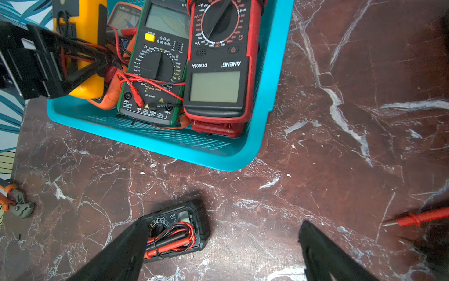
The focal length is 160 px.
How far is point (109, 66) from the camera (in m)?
0.25
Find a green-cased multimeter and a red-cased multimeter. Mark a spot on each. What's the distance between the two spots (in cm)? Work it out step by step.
Green-cased multimeter: at (155, 66), depth ≈ 21.6 cm
Red-cased multimeter: at (216, 68), depth ≈ 18.4 cm
Offset across the image ≈ 8.6 cm
Depth offset = 21.6 - 18.4 = 3.2 cm
Straight-line distance = √(offset across the image² + depth offset²) = √(8.6² + 3.2²) = 9.2 cm
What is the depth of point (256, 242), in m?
0.23
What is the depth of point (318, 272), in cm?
7.9
